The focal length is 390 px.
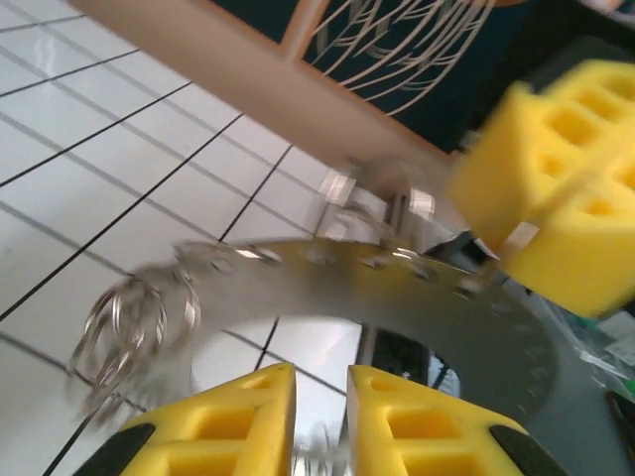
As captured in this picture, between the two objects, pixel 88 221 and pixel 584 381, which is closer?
pixel 88 221

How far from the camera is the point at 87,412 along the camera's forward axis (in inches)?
11.25

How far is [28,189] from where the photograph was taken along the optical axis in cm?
38.5

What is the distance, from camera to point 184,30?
68.6cm

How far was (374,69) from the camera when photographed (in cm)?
65.1

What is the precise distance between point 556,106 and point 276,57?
666mm

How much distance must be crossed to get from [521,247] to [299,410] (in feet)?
1.097

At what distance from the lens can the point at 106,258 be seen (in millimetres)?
377

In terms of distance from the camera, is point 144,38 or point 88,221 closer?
point 88,221

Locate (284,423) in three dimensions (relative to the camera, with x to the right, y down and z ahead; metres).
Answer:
(-0.005, 0.032, 0.067)

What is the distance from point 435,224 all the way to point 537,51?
2.053 feet

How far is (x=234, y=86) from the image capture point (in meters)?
0.718

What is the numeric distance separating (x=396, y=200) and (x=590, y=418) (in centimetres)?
44.9

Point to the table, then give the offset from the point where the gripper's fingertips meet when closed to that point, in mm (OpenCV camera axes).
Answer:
[120,160], offset (-237, -131, 378)

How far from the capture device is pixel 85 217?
1.297 ft

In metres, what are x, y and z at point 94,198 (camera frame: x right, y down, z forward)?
(-0.236, -0.044, 0.416)

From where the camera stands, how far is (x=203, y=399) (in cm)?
7.3

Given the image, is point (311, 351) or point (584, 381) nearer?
point (311, 351)
